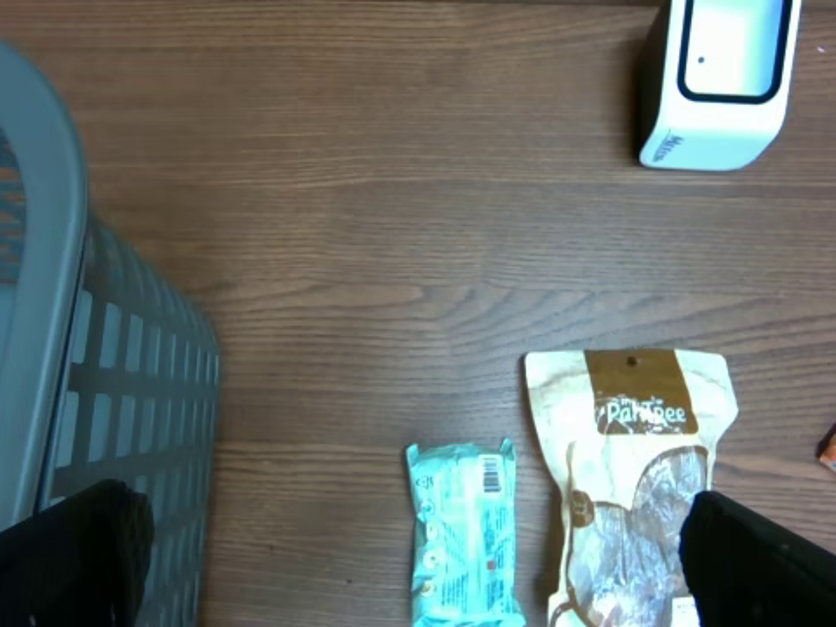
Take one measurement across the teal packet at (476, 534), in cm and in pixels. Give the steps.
True size ~ 6.8 cm
Edge pixels: (415, 537), (514, 533)
Size in the image = sqrt((514 - 415)**2 + (537 - 533)**2) = 99 px
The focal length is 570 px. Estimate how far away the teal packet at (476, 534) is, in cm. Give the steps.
Distance from the camera = focal length * true size / size in the image = 570 * 6.8 / 99 = 39.2 cm
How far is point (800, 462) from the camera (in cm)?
41.5
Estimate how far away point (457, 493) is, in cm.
39.3
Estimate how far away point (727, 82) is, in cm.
39.5
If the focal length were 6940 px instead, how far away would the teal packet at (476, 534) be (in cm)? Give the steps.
Distance from the camera = focal length * true size / size in the image = 6940 * 6.8 / 99 = 476.7 cm
